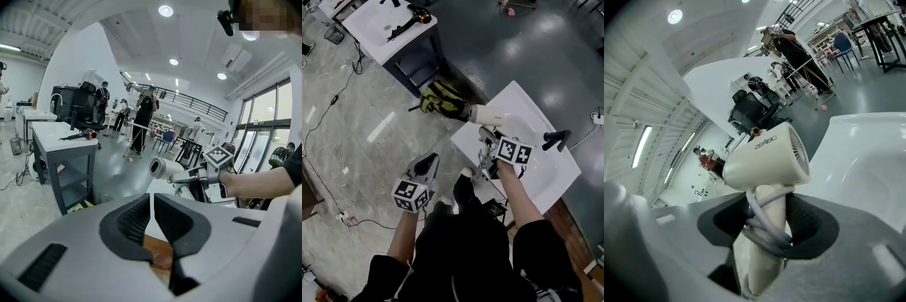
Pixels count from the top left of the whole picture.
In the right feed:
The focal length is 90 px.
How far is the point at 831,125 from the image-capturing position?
20.2 cm

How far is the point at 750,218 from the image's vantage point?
3.22 inches

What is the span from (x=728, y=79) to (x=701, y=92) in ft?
3.241

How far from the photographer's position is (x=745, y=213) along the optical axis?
8.5 cm

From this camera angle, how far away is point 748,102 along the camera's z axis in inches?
68.05

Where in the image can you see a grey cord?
(764, 227)

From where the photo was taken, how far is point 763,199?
8.0 cm

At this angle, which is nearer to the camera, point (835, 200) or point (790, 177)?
point (790, 177)

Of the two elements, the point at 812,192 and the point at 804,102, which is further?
the point at 804,102

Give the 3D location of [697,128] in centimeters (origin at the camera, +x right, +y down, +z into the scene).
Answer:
(-313.5, -119.5, 440.3)

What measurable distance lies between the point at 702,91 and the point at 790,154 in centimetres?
325.1

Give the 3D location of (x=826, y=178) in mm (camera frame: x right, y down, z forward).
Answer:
(147, 59, 146)

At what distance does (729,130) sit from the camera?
2492mm

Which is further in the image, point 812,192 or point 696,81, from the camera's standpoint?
point 696,81

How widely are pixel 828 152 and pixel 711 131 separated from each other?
529.2 cm

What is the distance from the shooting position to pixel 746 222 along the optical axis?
0.080 meters

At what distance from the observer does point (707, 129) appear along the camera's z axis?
4.619 metres

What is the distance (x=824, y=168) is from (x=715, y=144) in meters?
5.126
